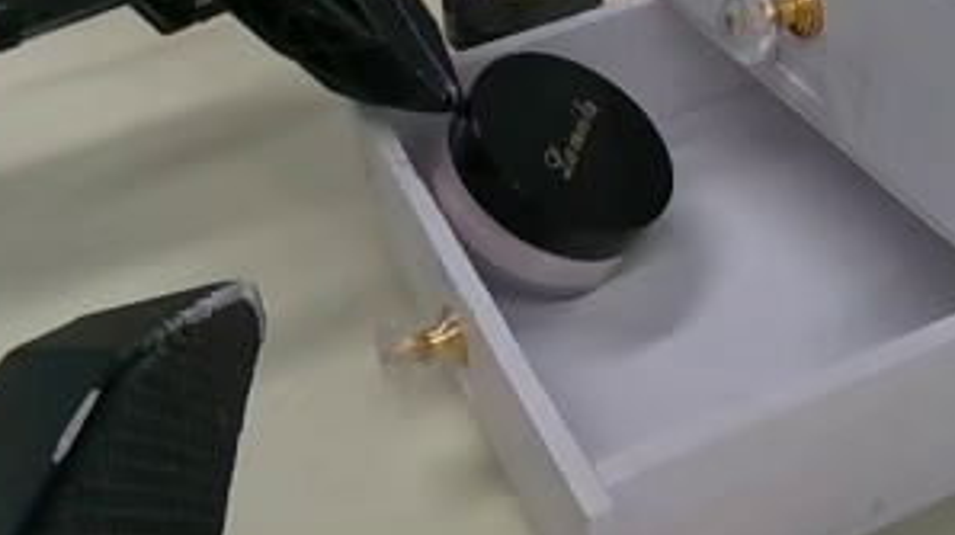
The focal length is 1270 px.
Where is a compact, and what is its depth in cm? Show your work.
Location: (552, 181)
Opposite edges: (462, 104), (629, 244)
Apparent size = √((629 - 462)² + (244 - 104)²) = 218 px
True size ≈ 4.9 cm
Depth = focal length × true size / apparent size = 1270 × 4.9 / 218 = 28.5 cm
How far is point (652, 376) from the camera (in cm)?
29.3
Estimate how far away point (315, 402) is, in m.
0.30
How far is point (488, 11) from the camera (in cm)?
40.0
